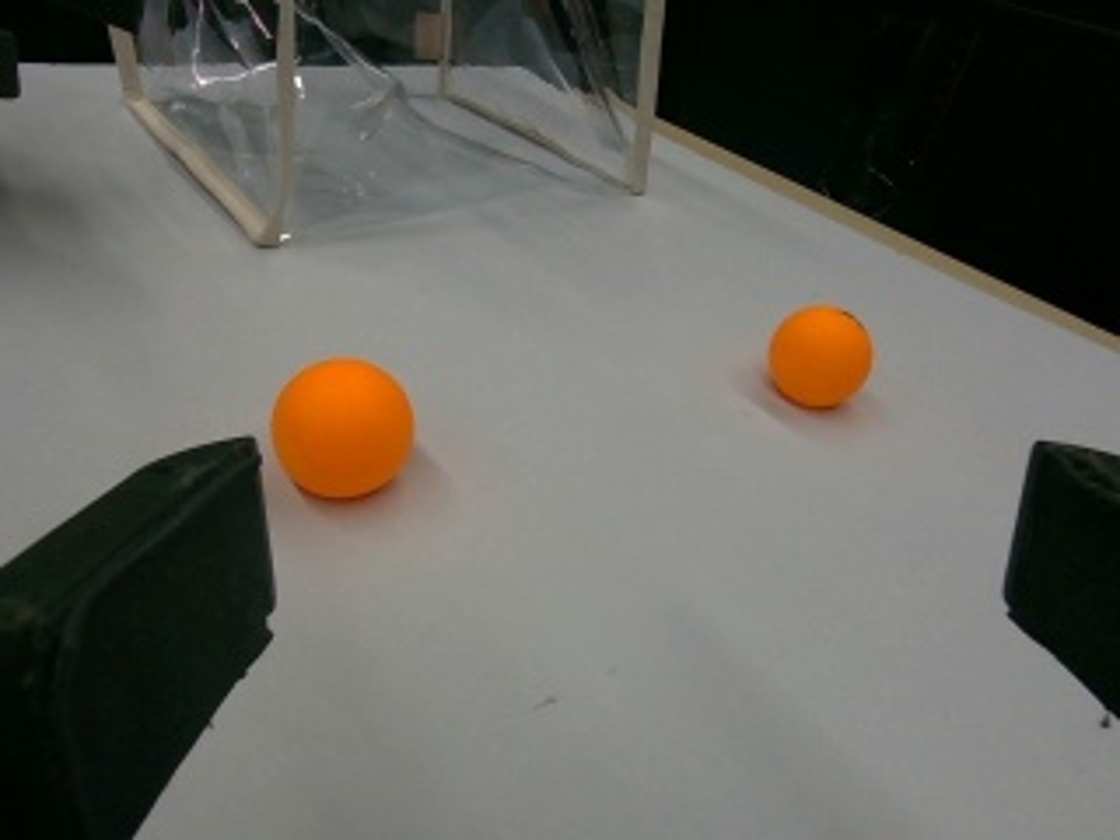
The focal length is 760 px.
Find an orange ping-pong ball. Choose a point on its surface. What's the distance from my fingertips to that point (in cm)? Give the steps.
Where the fingertips would meet: at (632, 477), depth ~ 11.2 cm
Orange ping-pong ball: at (344, 411), depth ~ 20.6 cm
Ahead = object depth - fingertip depth = 20.6 - 11.2 = 9.4 cm
Right of the fingertips ~ -7.0 cm
Down from the fingertips ~ -1.1 cm
Total distance = sqrt(ahead**2 + right**2 + down**2) = sqrt(9.4**2 + (-7.0)**2 + (-1.1)**2) = 11.8 cm
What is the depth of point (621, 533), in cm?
23.1
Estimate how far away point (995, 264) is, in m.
1.585
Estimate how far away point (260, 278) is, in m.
0.315
